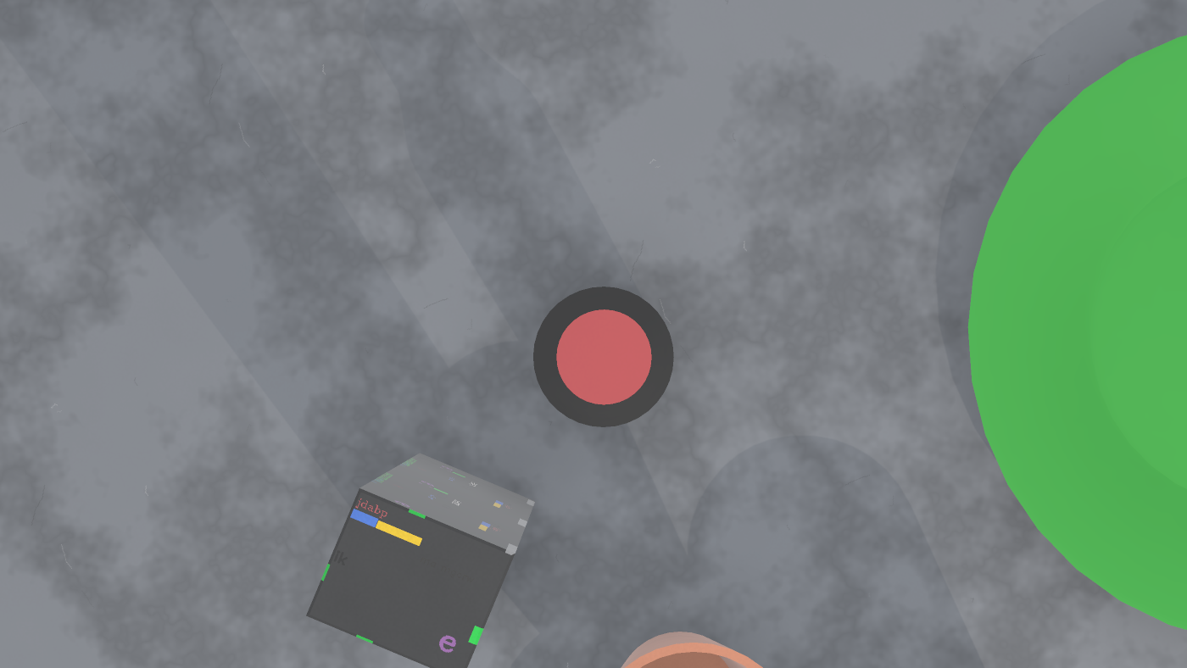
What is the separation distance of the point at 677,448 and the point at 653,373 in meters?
0.091

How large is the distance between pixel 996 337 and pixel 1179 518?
0.314 ft

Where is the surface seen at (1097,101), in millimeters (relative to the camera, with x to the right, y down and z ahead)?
(182, -84, 697)

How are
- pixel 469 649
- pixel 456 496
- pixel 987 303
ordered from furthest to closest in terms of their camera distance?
pixel 987 303 > pixel 456 496 > pixel 469 649

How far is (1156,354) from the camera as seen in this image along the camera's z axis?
2.332 feet

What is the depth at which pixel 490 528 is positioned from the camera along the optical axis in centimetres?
56.4

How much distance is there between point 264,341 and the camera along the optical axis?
2.345ft

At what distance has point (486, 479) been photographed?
2.343ft

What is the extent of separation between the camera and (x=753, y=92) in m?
0.716

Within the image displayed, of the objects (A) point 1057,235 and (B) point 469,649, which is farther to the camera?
(A) point 1057,235

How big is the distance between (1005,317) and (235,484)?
289 mm

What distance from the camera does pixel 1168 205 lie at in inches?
28.00

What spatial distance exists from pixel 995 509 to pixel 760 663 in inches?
4.09

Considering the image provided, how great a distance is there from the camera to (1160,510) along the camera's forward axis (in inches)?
27.79

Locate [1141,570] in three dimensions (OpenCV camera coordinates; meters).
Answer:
(0.198, 0.085, 0.698)

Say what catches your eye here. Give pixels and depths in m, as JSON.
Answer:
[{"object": "box", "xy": [422, 561], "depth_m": 0.528}]

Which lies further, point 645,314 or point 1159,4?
point 1159,4

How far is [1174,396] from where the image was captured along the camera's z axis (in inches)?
27.97
